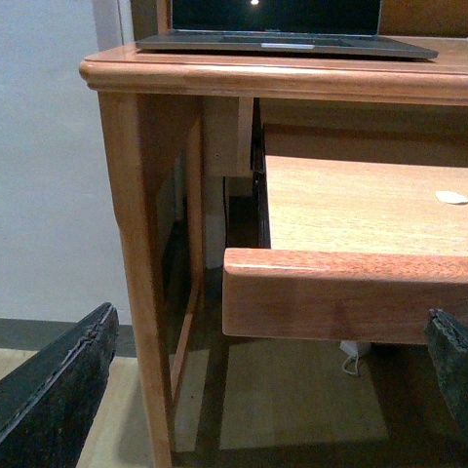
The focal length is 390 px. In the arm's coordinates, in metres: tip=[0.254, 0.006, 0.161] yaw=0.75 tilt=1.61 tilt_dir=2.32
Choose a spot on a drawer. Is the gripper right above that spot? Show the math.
Drawer: at (313, 290)
Going straight down, the gripper lands at: (257, 453)
Error right in the picture ≈ 0.030 m
Error up in the picture ≈ 0.080 m
Picture right, in the arm's axes = (cos(yaw), sin(yaw)) = (cos(0.75), sin(0.75)) = (0.732, 0.682)
Picture up, in the arm's axes = (-sin(yaw), cos(yaw)) = (-0.682, 0.732)
Move = error right × picture right + error up × picture up = 0.030 × (0.732, 0.682) + 0.080 × (-0.682, 0.732) = (-0.033, 0.079) m
New position = tip + move = (0.254, 0.006) + (-0.033, 0.079) = (0.221, 0.085) m
Length of the move = √((-0.033)² + 0.079²) = 0.086 m
Lined up (within 0.02 m)? 0.086 ≥ 0.02, so no
